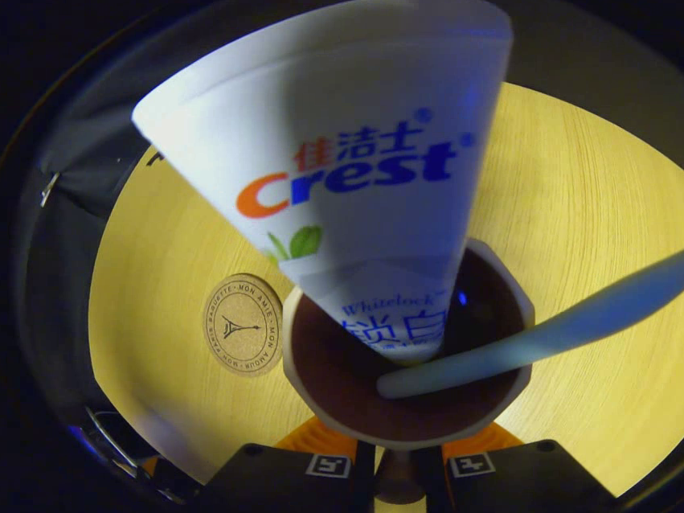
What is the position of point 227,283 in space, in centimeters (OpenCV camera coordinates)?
(-10.9, 2.6, 22.6)

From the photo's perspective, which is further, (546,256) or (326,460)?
(546,256)

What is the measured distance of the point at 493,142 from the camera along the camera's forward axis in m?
0.181

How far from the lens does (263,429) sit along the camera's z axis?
18.3 cm

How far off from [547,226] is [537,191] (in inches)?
1.37

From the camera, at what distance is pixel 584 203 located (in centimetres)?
14.1

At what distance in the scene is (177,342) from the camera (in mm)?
238

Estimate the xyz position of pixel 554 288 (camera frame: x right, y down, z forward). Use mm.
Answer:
(150, 24, 138)

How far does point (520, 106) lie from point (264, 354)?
368mm

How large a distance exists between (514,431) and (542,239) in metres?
0.171

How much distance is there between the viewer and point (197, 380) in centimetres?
21.8

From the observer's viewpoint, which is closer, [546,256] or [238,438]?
[546,256]

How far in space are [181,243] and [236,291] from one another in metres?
0.121

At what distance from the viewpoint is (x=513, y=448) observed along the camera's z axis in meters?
0.052

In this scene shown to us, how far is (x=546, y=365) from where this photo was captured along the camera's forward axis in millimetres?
125

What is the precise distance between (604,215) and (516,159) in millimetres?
98

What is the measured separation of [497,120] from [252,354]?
33.2 cm

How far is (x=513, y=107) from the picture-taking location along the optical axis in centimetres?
18.3

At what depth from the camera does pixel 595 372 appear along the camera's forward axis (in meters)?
0.105

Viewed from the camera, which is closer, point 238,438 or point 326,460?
point 326,460

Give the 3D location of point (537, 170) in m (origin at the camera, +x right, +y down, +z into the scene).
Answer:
(0.158, -0.089, 0.162)

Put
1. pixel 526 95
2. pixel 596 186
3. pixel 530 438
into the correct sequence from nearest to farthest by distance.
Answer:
pixel 530 438 < pixel 596 186 < pixel 526 95

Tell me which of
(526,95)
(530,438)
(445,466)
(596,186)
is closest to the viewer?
(445,466)
